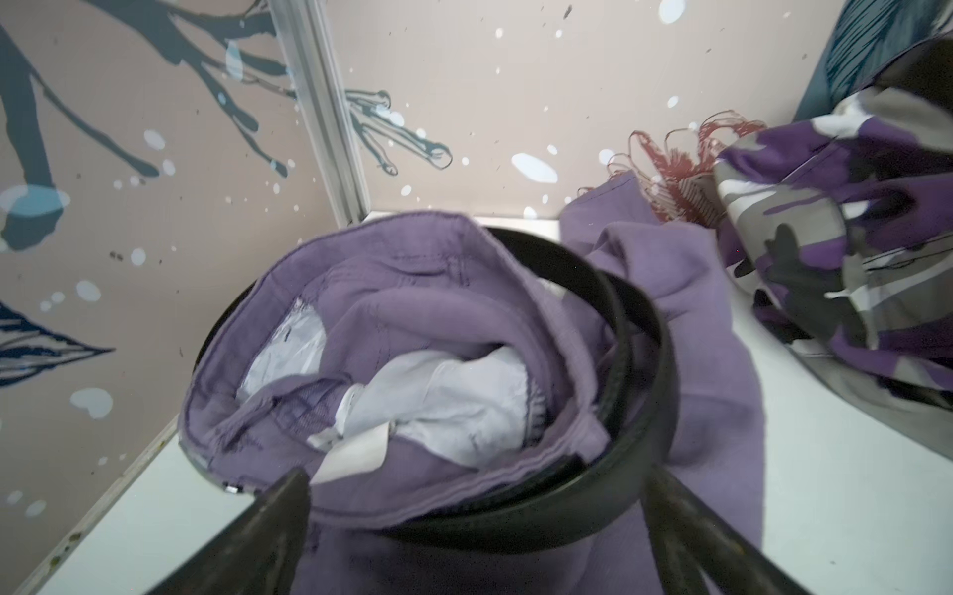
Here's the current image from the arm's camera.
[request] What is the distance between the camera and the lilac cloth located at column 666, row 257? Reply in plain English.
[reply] About 24.5cm from the camera.
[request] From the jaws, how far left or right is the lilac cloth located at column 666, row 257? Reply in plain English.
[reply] Around 14.1cm to the right.
